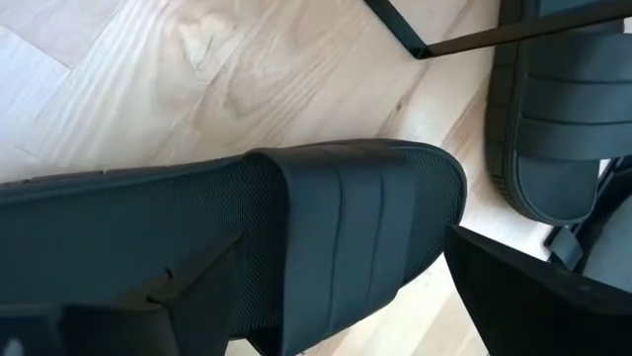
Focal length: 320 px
The axial distance from the jaws to the wide strap at 352,188 is 4 centimeters.
